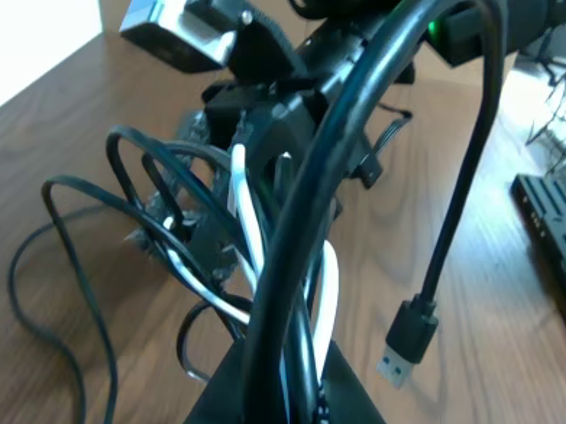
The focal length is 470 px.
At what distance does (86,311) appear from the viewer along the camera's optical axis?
0.415m

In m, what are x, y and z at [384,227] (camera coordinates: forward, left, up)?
(0.551, -0.119, -0.018)

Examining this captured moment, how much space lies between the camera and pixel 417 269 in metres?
0.501

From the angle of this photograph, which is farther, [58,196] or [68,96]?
[68,96]

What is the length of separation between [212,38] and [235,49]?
26 mm

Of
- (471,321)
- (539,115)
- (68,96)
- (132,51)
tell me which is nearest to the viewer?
(471,321)

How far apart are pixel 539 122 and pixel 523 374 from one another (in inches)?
115.22

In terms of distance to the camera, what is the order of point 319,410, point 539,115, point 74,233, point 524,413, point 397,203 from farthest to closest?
point 539,115, point 397,203, point 74,233, point 524,413, point 319,410

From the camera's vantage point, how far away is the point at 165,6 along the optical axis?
0.649 feet

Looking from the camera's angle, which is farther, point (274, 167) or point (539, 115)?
point (539, 115)

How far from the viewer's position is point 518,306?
475 mm

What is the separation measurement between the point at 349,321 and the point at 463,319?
0.114 metres

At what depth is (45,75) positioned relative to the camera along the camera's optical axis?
30.39 inches

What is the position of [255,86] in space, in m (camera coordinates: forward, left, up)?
(0.244, 0.014, 0.066)

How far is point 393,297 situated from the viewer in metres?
0.467

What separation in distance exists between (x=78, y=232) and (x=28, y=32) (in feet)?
1.358

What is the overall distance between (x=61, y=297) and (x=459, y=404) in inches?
13.89

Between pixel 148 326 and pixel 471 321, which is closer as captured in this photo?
pixel 148 326

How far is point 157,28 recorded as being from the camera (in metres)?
0.202

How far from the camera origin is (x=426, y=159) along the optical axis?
68.9 centimetres

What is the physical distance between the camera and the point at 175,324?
0.413 m

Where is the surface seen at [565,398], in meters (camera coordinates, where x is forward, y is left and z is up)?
(0.396, -0.239, -0.158)

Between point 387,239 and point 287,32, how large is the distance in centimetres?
53.0
